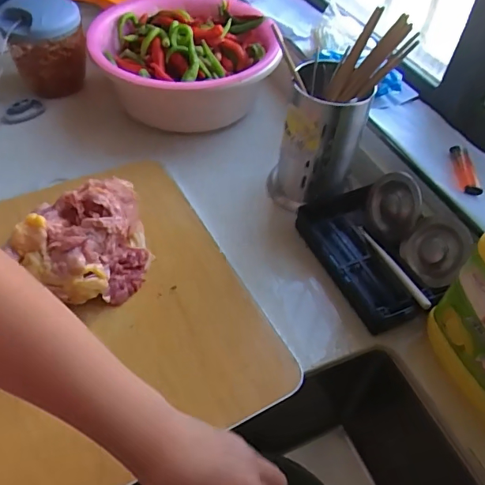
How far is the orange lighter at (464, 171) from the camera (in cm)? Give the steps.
Endpoints: (455, 145), (473, 196)
True size ~ 6.8 cm
Apparent size = sqrt((473 - 455)**2 + (196 - 145)**2) = 54 px
Focal length ~ 450 px
Depth = focal length * true size / apparent size = 450 * 6.8 / 54 = 56.7 cm
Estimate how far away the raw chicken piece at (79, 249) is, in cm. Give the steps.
Endpoints: (5, 250), (149, 251)
True size ~ 16.2 cm
Apparent size = sqrt((149 - 5)**2 + (251 - 250)**2) = 144 px
Depth = focal length * true size / apparent size = 450 * 16.2 / 144 = 50.6 cm
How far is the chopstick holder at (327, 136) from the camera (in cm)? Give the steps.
Endpoints: (335, 62), (291, 211)
True size ~ 20.5 cm
Apparent size = sqrt((335 - 291)**2 + (211 - 62)**2) = 155 px
Depth = focal length * true size / apparent size = 450 * 20.5 / 155 = 59.5 cm
